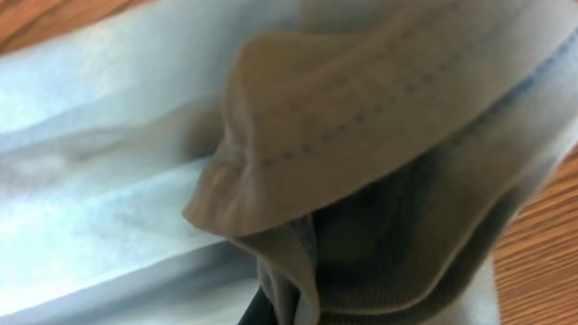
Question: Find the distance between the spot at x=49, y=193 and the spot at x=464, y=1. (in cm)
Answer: Approx. 15.8 centimetres.

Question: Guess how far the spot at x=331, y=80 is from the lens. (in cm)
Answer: Approx. 12.7 centimetres.

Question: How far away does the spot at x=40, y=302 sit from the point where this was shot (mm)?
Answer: Approx. 155 millimetres.

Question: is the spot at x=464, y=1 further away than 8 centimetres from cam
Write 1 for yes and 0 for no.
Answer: 1

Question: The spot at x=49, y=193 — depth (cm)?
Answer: Approx. 13.8 centimetres.

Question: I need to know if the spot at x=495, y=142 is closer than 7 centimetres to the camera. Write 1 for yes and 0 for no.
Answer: 0

